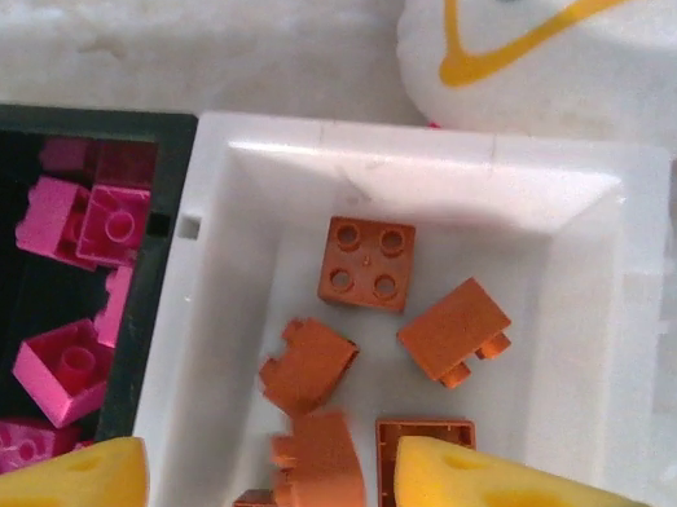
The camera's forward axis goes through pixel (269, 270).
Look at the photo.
Measured from the gripper fingertips, where does the soft white plush toy sit? Use metres and the camera axes x forward, y left, z up, and give x, y, z.
(0.046, -0.072, 0.098)
